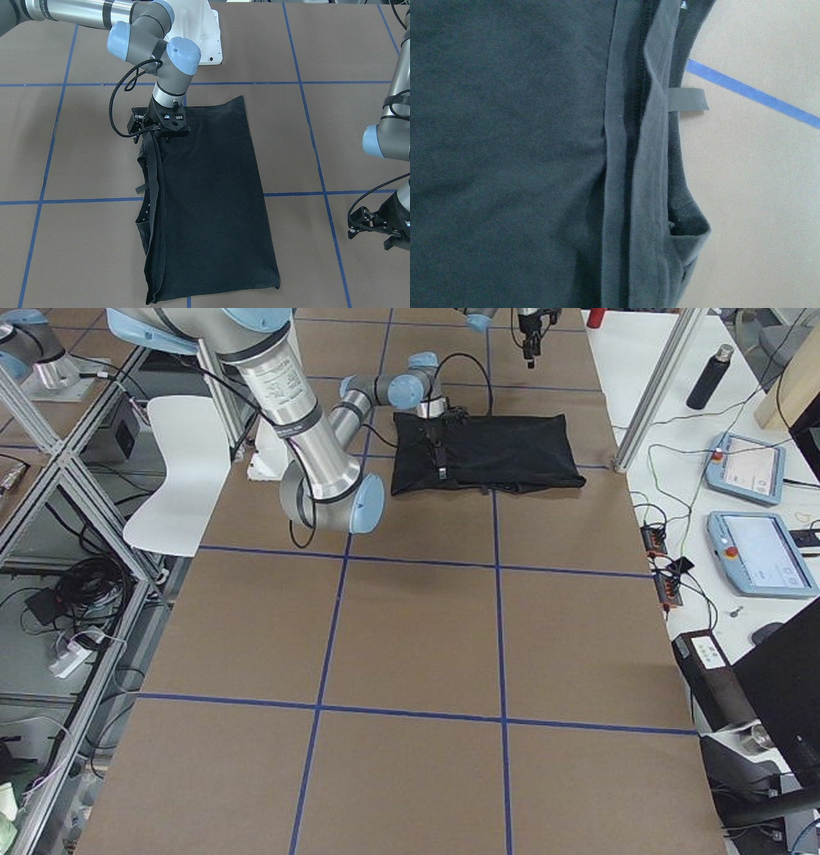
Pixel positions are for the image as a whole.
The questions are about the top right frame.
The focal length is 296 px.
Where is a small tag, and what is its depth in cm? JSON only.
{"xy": [688, 100], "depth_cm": 20.4}
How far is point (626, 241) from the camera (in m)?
0.171
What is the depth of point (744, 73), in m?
0.233
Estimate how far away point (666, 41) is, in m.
0.196
